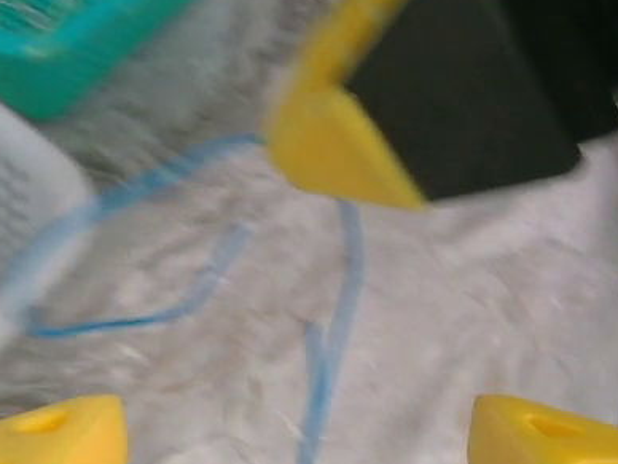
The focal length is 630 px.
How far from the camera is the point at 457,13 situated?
0.376ft

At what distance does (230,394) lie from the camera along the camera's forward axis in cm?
33.6

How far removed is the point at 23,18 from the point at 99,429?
42.2cm

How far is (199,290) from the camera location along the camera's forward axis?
0.362m

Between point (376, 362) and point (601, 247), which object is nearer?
point (376, 362)

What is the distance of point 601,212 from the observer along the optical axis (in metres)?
0.460

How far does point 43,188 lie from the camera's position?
264 millimetres

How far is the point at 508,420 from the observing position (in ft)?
0.270

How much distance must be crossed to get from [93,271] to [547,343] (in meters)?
0.277

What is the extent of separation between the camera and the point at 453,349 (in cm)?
37.9

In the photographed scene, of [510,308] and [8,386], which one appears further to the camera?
[510,308]

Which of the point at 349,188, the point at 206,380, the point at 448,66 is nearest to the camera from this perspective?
the point at 448,66

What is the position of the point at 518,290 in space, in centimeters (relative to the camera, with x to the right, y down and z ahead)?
(13.5, 3.8, 41.0)

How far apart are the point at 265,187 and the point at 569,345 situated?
0.707 feet

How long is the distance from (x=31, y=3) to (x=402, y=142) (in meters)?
0.402

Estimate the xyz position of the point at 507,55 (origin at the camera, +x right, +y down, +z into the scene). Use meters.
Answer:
(0.038, -0.034, 0.119)

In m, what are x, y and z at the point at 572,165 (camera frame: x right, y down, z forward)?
(0.056, -0.014, 0.135)

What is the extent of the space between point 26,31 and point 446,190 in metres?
0.385

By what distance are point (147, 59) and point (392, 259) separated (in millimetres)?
223

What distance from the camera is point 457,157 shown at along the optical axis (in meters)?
0.132

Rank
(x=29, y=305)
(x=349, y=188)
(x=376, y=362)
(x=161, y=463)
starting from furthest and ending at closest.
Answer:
(x=376, y=362) > (x=161, y=463) > (x=29, y=305) > (x=349, y=188)

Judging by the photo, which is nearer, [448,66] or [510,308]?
[448,66]

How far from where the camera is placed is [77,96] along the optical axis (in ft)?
1.287
